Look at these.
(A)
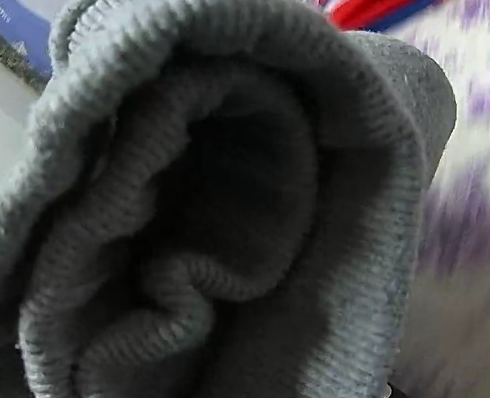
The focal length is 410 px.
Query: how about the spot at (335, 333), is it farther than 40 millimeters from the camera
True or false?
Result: true
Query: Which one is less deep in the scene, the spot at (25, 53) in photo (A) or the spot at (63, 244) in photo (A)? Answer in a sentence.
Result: I'd say the spot at (63, 244) in photo (A).
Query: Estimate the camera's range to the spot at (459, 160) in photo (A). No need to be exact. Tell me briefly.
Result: Depth: 208 millimeters.
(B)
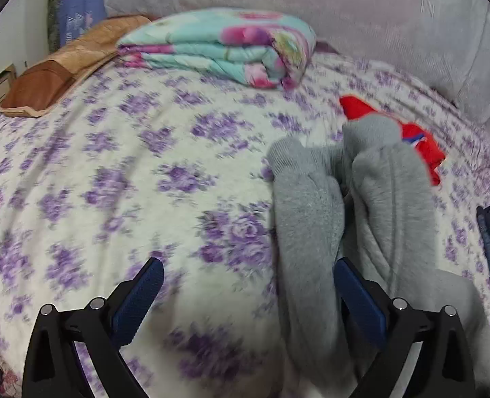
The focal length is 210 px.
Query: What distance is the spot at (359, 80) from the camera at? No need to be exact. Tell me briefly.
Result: About 494 millimeters.
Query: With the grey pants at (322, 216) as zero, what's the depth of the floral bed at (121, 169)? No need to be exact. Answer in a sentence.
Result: My estimate is 69 millimeters.
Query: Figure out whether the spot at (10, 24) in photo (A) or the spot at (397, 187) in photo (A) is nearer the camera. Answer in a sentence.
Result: The nearer one is the spot at (397, 187) in photo (A).
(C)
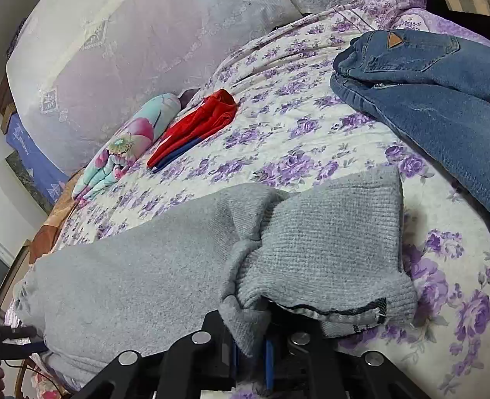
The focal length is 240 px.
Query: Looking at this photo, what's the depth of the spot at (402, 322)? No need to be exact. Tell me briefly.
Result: Close to 72 millimeters.
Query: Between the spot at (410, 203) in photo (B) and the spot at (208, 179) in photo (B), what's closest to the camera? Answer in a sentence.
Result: The spot at (410, 203) in photo (B) sits closer.
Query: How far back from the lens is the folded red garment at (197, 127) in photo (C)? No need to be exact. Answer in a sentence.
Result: Its depth is about 468 millimeters.
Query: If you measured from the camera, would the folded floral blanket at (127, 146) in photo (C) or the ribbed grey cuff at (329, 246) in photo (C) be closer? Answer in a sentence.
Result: I'd say the ribbed grey cuff.
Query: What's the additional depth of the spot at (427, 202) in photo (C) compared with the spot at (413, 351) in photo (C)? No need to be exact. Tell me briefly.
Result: Roughly 46 millimeters farther from the camera.
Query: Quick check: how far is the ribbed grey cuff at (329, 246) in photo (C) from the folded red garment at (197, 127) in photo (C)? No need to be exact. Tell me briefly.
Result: Best guess: 434 millimeters.
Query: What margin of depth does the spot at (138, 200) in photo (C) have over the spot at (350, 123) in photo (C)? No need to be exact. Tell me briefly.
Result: 204 millimeters.
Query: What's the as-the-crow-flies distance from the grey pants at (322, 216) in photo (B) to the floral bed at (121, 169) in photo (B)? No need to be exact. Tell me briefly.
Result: approx 202 millimeters
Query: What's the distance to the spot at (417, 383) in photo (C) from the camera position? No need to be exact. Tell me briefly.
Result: About 54 millimeters.
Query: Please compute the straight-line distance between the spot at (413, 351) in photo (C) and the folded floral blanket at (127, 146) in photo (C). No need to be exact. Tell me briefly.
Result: Looks like 755 millimeters.
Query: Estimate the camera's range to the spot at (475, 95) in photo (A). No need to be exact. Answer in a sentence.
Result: I'd estimate 221 millimeters.
